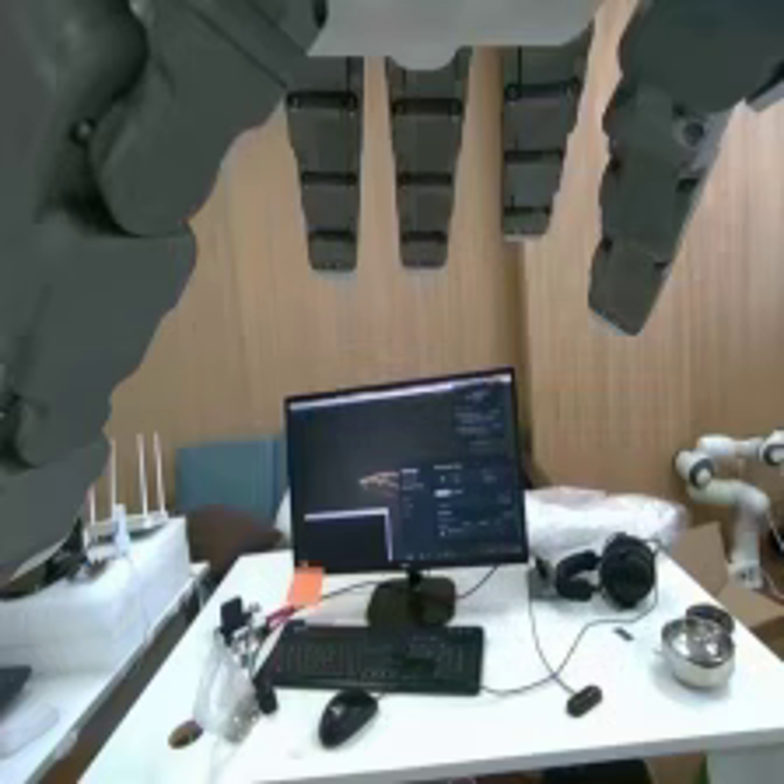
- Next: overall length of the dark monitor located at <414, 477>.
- Looks like 52.4 cm.
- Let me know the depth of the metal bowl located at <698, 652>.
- It's about 79.8 cm away.
